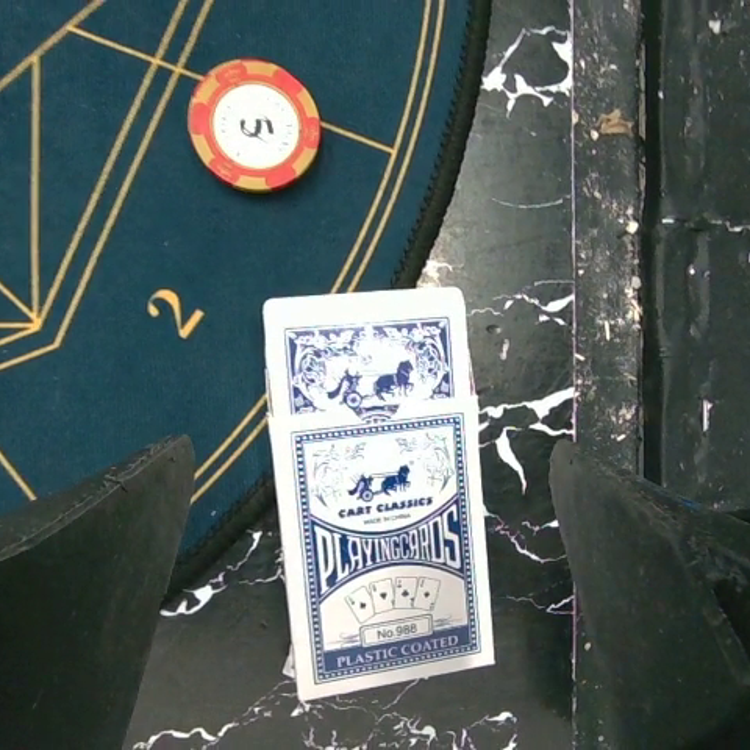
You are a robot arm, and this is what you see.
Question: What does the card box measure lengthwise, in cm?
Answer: 12.4

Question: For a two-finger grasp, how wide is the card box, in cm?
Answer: 6.4

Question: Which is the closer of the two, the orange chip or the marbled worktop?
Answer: orange chip

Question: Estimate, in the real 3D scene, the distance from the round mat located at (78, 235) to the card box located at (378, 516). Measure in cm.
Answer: 12.9

